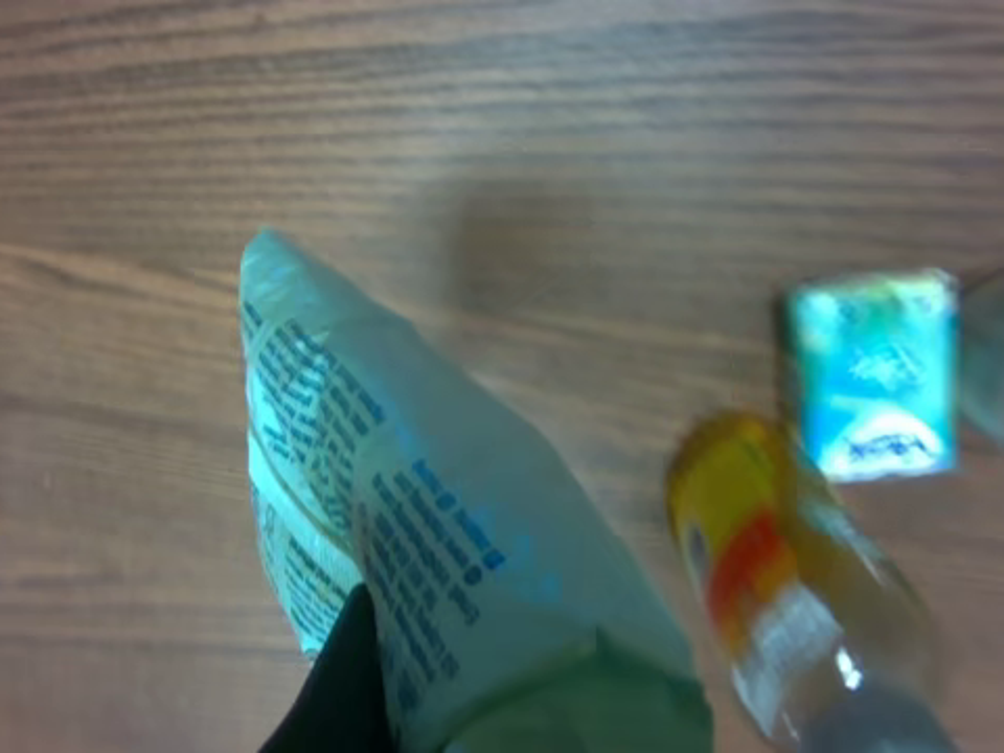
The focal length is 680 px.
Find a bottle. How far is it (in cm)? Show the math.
Pixel: (818, 615)
Endpoints: (716, 630), (887, 562)
Size in pixels = sqrt((887 - 716)^2 + (630 - 562)^2) = 184 px
Physical size ≈ 5.4 cm
Distance = focal length * physical size / size in pixels = 680 * 5.4 / 184 = 20.0 cm
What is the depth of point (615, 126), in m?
0.254
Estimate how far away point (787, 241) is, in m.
0.258
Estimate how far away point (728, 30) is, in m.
0.240
